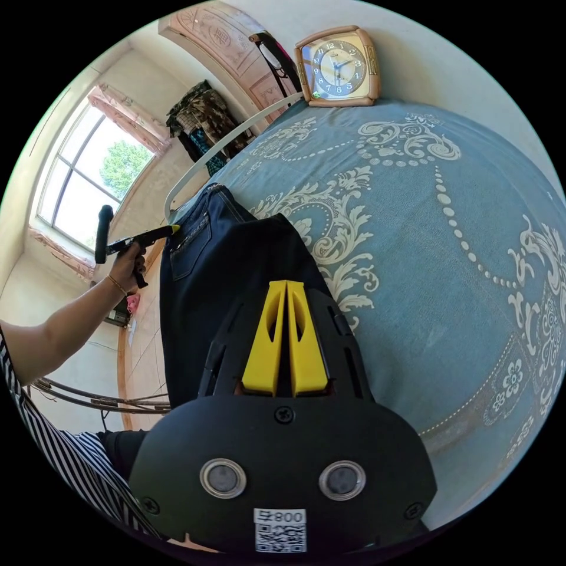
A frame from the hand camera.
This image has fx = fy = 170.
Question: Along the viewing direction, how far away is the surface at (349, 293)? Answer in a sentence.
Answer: Its depth is about 6 inches.

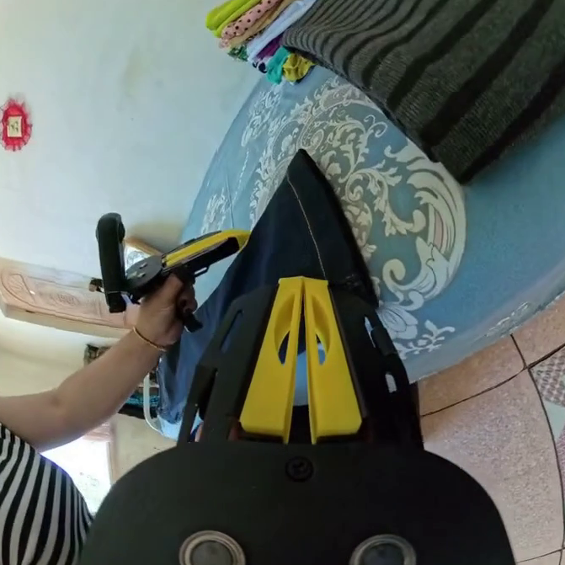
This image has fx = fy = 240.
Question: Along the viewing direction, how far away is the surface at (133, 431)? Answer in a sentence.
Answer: Its depth is about 87 inches.

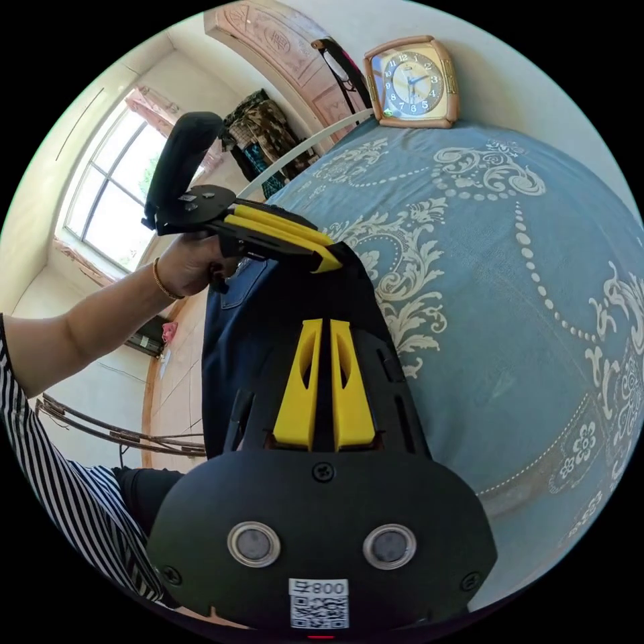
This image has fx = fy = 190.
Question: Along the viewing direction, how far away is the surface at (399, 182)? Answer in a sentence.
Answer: Its depth is about 10 inches.

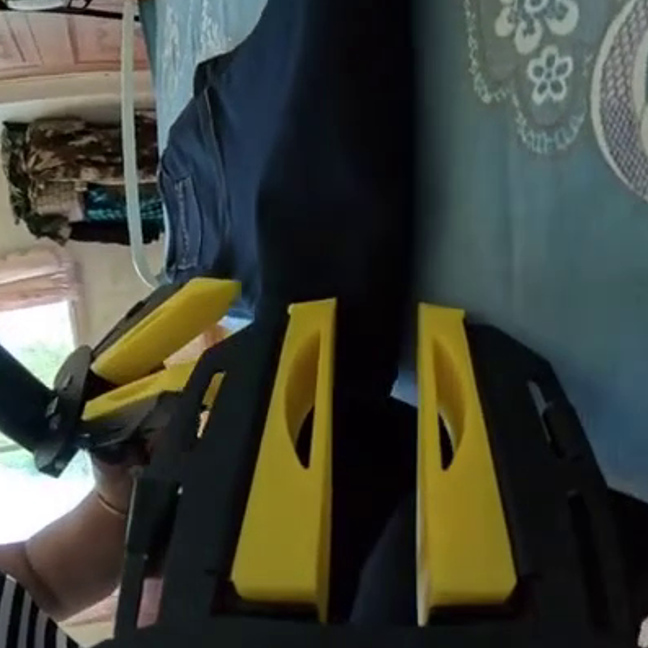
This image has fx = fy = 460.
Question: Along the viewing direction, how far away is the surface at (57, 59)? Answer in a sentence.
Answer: Its depth is about 62 inches.

